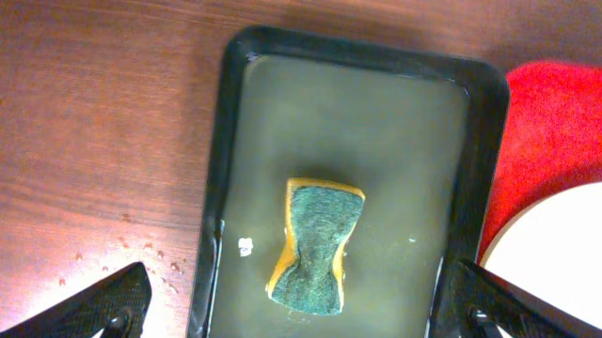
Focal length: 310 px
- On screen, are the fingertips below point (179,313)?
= no
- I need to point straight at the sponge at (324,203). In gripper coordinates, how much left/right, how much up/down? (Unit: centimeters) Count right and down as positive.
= 1.7, 4.3
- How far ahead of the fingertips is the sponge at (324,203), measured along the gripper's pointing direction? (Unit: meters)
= 0.112
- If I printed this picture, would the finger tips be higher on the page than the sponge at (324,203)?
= no
